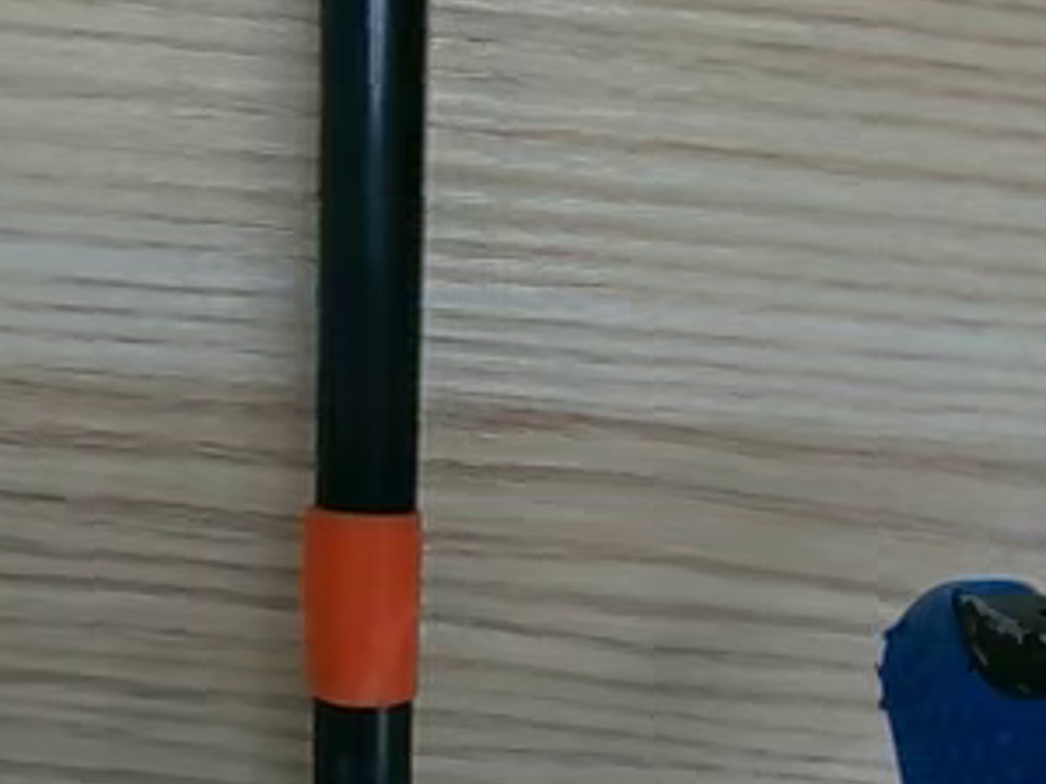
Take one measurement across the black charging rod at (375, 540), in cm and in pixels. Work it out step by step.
True size ≈ 1.3 cm
Edges: (302, 539), (417, 541)
Apparent size = √((417 − 302)² + (541 − 539)²) = 115 px
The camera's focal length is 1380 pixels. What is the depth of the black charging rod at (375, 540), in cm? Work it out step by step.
Depth = focal length × true size / apparent size = 1380 × 1.3 / 115 = 15.6 cm
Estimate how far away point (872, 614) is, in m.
0.193
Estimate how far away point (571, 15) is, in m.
0.165
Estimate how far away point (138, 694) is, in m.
0.184
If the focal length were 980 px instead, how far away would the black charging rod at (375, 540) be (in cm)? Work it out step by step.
Depth = focal length × true size / apparent size = 980 × 1.3 / 115 = 11.1 cm
